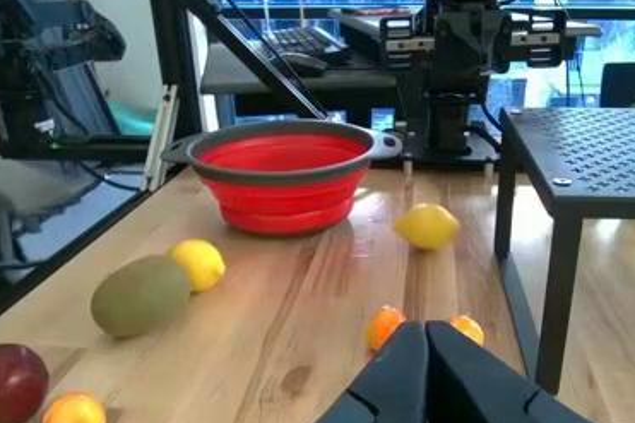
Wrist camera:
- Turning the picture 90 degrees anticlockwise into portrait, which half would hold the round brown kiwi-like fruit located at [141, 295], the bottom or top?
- bottom
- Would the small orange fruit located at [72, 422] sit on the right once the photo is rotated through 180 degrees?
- yes
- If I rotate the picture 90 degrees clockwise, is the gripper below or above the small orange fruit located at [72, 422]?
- below
